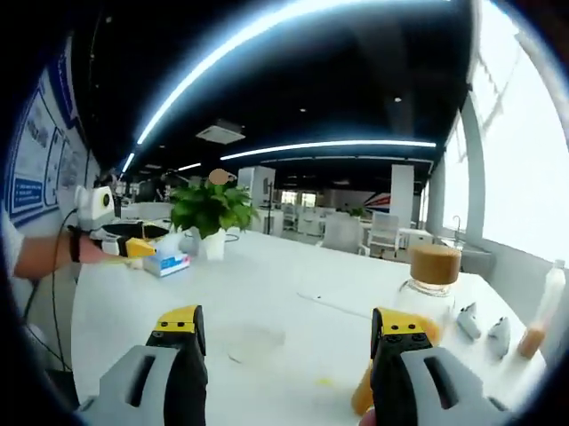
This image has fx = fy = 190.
* **distance camera to the white counter at (293,284):** 0.55 metres
* **distance camera to the spot at (268,342):** 0.29 metres
* **distance camera to the brown cap at (435,264):** 0.12 metres
* **distance camera to the spot at (227,315):** 0.35 metres
